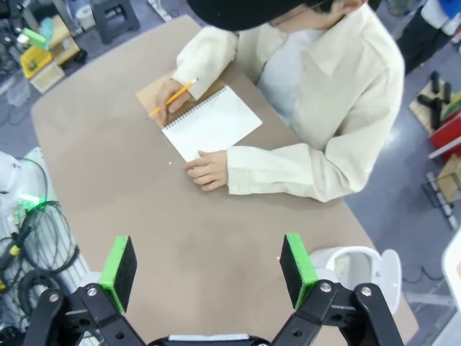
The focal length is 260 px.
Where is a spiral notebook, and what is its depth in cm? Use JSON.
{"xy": [220, 120], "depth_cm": 63.3}
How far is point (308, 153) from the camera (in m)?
0.55
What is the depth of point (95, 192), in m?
0.57
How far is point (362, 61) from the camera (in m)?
0.39
